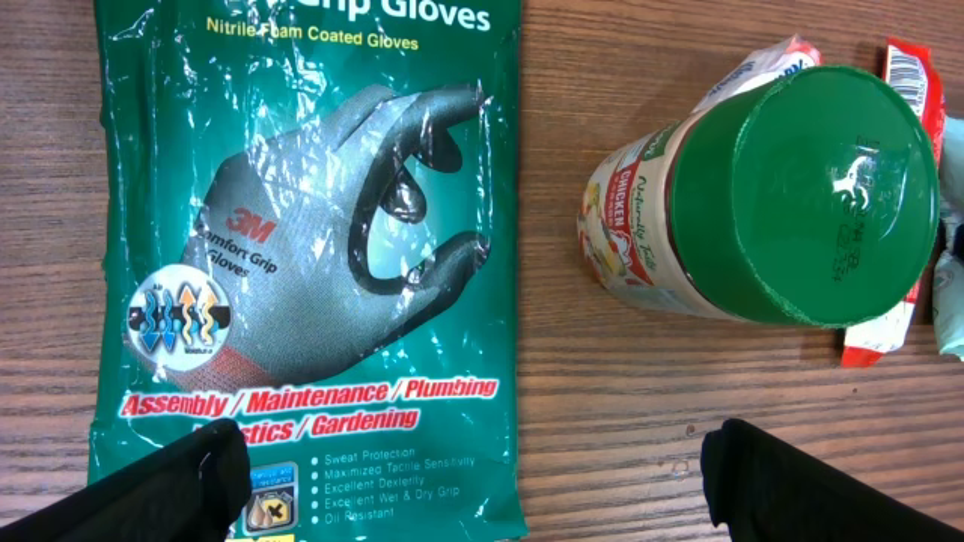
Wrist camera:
Q1. If you crop this photo a little at a time from the bottom edge, which of the green glove pack or the green-lidded jar gets cut off first?
A1. The green-lidded jar.

Q2. If the arm was aimed at the green-lidded jar but stopped at the green glove pack, on which side of its target did it miss, left or right?
A2. Left.

Q3. Which side should I shove the green glove pack from, left or right, so it slides out of the frame across the more distant side edge?
A3. Left.

Q4. Reading the image from its top edge downward, does the green glove pack come after the green-lidded jar?
A4. No.

